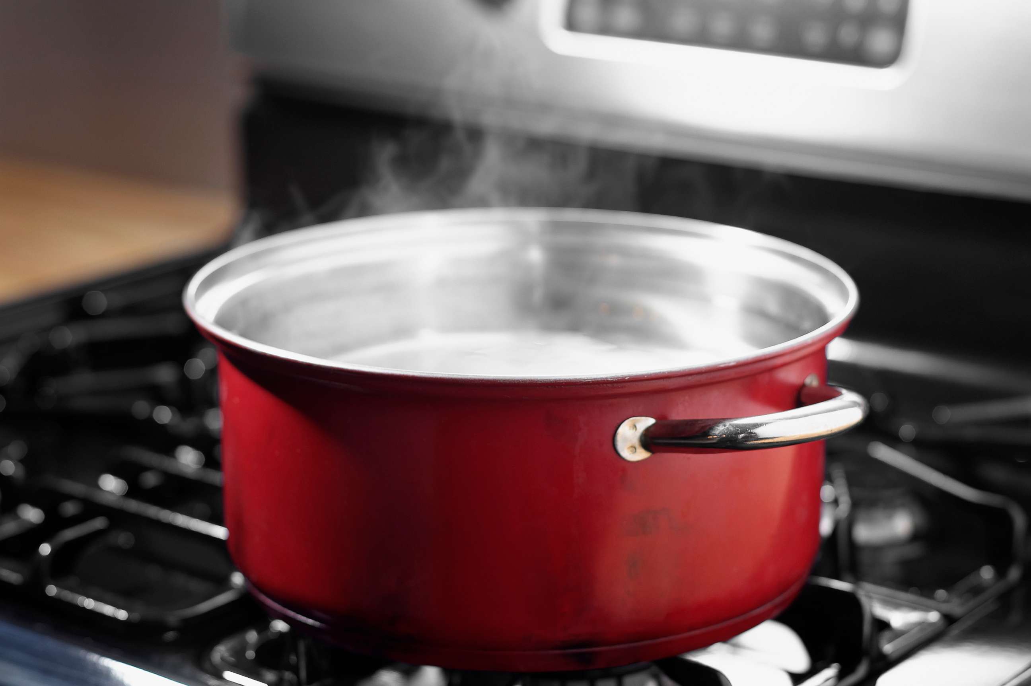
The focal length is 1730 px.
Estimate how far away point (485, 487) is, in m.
0.571
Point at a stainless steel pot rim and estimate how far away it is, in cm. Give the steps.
Pixel: (523, 217)
Endpoints: (183, 295), (853, 284)
Size in the image = √((853 − 183)² + (295 − 284)²) = 670 px
Actual size ≈ 27.4 cm
Depth = focal length × actual size / size in the image = 1730 × 27.4 / 670 = 70.7 cm
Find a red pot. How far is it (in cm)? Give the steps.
Pixel: (525, 441)
Endpoints: (226, 426), (850, 426)
Size in the image = 850 − 226 = 624 px
Actual size ≈ 21.4 cm
Depth = focal length × actual size / size in the image = 1730 × 21.4 / 624 = 59.3 cm
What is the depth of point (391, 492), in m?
0.576
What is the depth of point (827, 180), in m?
0.850
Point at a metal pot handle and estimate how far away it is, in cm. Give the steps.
Pixel: (746, 430)
Endpoints: (615, 444), (866, 409)
Size in the image = √((866 − 615)² + (444 − 409)²) = 253 px
Actual size ≈ 8.3 cm
Depth = focal length × actual size / size in the image = 1730 × 8.3 / 253 = 56.8 cm
